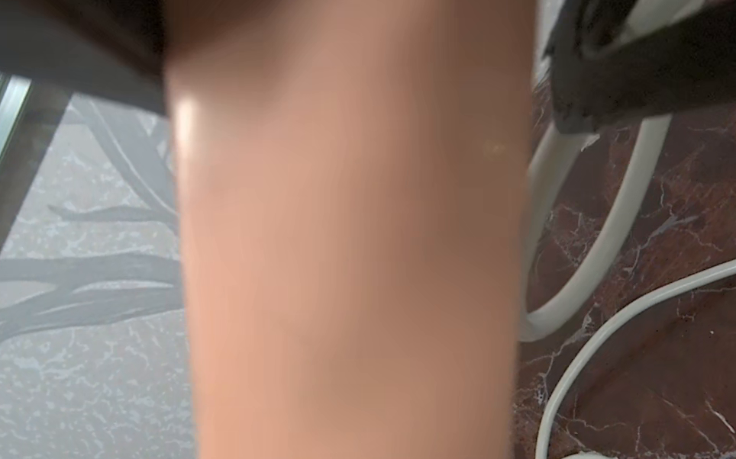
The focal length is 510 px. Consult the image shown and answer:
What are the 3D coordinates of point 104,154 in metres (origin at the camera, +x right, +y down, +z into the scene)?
(-0.237, -0.060, 0.469)

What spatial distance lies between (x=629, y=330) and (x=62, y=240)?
1.585ft

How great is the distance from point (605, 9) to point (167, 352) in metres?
0.554

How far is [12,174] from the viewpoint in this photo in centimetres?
45.0

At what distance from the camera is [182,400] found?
22.67 inches

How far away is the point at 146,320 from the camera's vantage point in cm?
53.2

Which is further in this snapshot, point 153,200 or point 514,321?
point 153,200

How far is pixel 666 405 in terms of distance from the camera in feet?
0.961

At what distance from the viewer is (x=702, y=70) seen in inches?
2.53

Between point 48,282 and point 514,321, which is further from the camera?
point 48,282

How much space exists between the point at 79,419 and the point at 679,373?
574mm

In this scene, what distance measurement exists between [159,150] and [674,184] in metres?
0.421

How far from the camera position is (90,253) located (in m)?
0.492

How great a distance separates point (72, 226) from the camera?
47.9 centimetres

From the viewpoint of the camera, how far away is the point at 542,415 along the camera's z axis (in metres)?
0.350

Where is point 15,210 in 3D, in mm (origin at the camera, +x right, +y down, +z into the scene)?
(-316, -13, 459)

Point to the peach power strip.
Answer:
(343,336)
